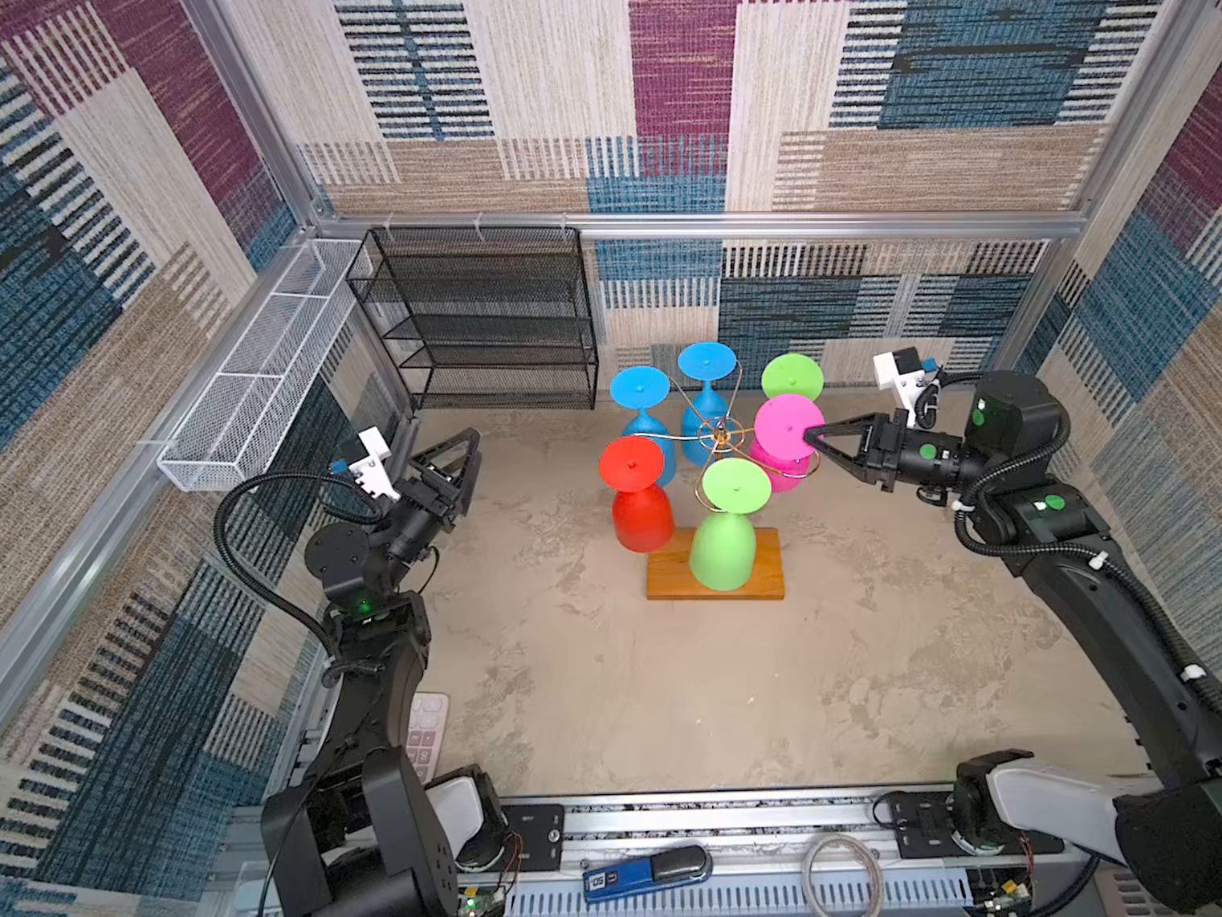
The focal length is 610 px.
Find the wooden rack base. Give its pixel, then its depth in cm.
(666, 568), 96.9 cm
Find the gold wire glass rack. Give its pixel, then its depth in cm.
(723, 433), 73.5 cm
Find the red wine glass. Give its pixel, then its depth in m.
(633, 466), 0.702 m
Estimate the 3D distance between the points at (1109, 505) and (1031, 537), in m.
0.565
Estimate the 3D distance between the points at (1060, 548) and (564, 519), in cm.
74.6
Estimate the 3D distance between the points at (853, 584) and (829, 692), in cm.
18.0
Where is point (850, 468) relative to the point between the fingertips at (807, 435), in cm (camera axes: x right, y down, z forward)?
3.8, 3.5, -3.4
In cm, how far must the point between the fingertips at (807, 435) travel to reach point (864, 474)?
7.9
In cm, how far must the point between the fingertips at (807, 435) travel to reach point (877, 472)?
9.5
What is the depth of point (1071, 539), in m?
0.503
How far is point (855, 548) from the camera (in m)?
1.005
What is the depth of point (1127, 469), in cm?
89.8
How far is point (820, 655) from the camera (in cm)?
89.5
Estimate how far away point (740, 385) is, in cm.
78.2
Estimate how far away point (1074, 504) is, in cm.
52.4
